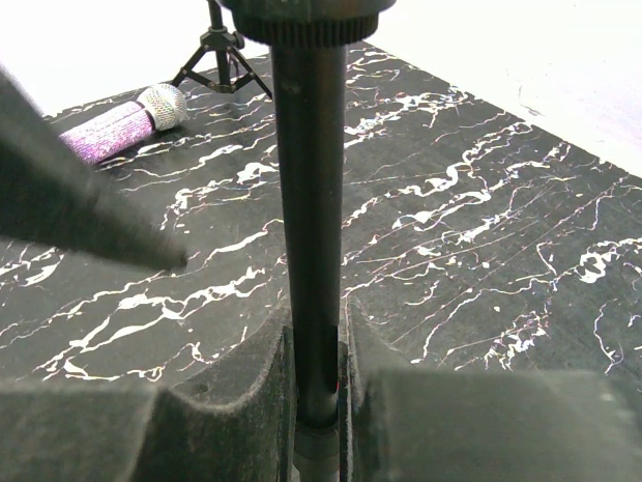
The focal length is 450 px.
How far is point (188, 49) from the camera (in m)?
0.641
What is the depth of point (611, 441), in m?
0.031
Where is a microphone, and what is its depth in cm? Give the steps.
Location: (99, 138)
Edge pixels: (117, 107), (135, 143)
Size in the image = √((135 − 117)² + (143 − 107)²) = 40 px
True size ≈ 4.3 cm
Distance from the camera = focal length × true size ÷ size in the image = 450 × 4.3 ÷ 40 = 48.4 cm
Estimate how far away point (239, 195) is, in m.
0.454
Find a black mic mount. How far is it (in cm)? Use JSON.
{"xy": [314, 402], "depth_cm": 11.8}
